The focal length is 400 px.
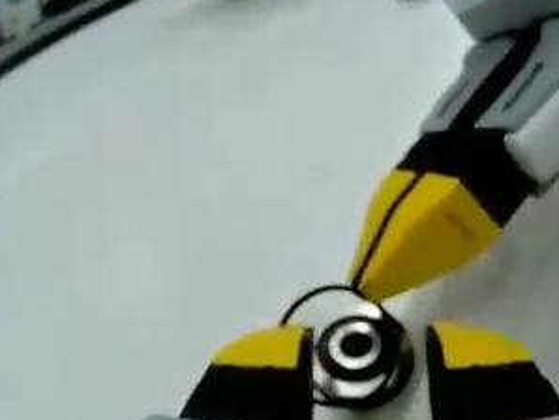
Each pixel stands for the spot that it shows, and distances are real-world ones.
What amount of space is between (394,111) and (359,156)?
0.060 metres

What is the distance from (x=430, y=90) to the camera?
0.988 feet

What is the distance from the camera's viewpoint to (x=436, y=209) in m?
0.112

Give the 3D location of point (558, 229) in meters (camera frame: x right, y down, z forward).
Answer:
(0.144, 0.016, 0.174)

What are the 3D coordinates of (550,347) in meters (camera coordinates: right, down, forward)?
(0.109, 0.065, 0.134)

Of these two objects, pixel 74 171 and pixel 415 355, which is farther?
pixel 74 171

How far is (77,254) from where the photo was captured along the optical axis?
0.249 metres

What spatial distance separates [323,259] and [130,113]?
291mm

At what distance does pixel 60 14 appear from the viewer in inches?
67.63

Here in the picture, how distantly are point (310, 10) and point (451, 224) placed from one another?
52.4cm

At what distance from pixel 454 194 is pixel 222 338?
5.02 inches

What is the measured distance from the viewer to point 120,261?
23.6 centimetres

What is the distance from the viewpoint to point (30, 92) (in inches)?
22.62

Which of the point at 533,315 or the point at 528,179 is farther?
the point at 533,315

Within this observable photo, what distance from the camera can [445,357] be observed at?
0.280ft

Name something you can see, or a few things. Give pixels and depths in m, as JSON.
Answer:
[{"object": "wheel", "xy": [353, 349], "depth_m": 0.144}]

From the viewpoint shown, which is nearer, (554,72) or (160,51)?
(554,72)

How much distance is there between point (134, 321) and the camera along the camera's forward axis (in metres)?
0.201
